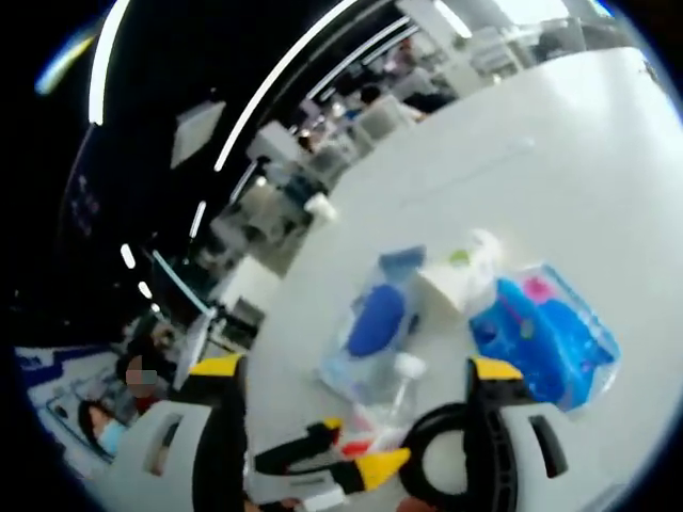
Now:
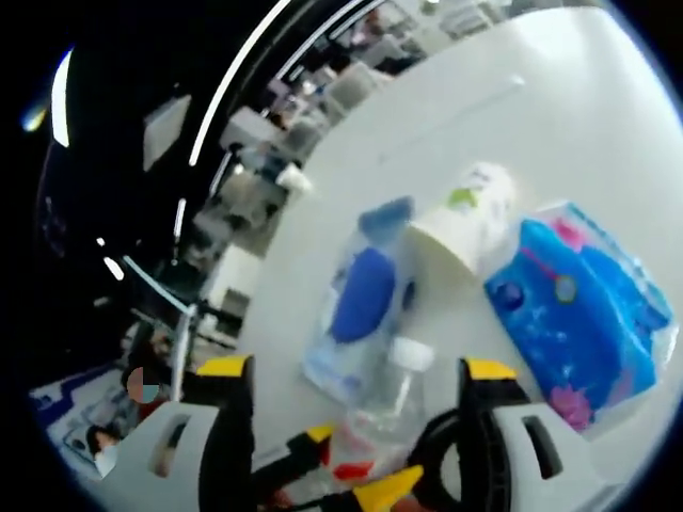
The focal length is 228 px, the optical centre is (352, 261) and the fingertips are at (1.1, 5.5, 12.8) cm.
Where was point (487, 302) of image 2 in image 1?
[469, 334]
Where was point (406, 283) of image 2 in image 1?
[412, 314]
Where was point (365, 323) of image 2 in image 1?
[377, 342]
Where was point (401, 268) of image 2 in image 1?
[409, 303]
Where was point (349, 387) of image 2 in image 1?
[358, 390]
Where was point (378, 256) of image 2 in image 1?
[392, 291]
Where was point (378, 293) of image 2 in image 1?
[389, 320]
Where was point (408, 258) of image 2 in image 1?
[415, 297]
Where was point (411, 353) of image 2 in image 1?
[410, 365]
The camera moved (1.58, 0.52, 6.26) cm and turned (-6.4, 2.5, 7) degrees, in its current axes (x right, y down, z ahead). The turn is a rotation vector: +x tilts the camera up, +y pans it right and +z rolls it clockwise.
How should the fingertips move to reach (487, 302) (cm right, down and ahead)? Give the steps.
Match in image 1: (469, 334)
Lens distortion: too large to triangulate
Depth by eye: about 14.8 cm
Right of the camera: about 10.1 cm
Down from the camera: about 3.1 cm
From the fingertips = (right, down, depth) - fingertips = (10.1, 3.1, 14.8) - (1.1, 5.5, 12.8) = (9.0, -2.4, 2.0) cm
Would closing now pinch that exact spot? no
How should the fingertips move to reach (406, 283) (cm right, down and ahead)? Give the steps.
Match in image 1: (412, 314)
Lens distortion: small
Corrected for the turn = (412, 314) rotated by (6.4, -2.5, -7) degrees = (405, 281)
Disparity in y = 281 - 283 = -2 px, too small to triangulate
Depth by eye: about 19.7 cm
Right of the camera = (x - centre x) * depth / focal length = (406 - 352) * 19.7 / 228 = 4.7 cm
Down from the camera = (y - centre y) * depth / focal length = (283 - 261) * 19.7 / 228 = 1.9 cm
From the fingertips = (right, down, depth) - fingertips = (4.7, 1.9, 19.7) - (1.1, 5.5, 12.8) = (3.6, -3.6, 6.9) cm
Would closing now pinch that exact spot? no
